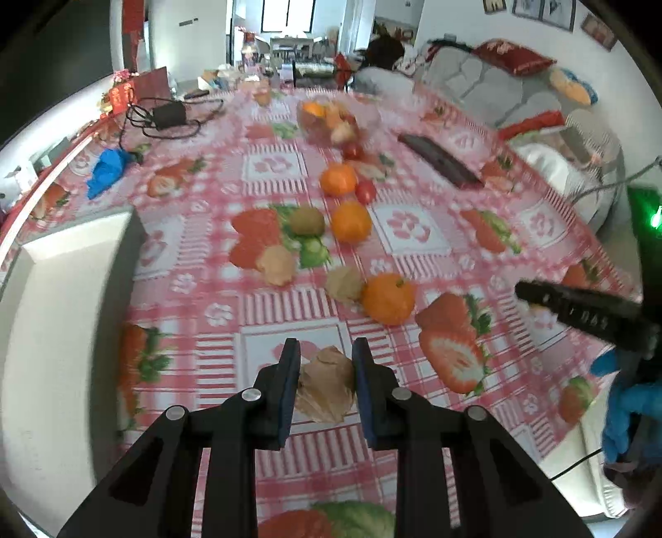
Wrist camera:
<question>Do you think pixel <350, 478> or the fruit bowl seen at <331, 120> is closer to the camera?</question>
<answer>pixel <350, 478></answer>
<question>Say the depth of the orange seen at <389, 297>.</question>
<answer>about 0.157 metres</answer>
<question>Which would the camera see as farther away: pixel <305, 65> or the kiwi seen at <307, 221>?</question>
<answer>pixel <305, 65></answer>
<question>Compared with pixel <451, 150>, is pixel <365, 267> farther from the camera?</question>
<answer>no</answer>
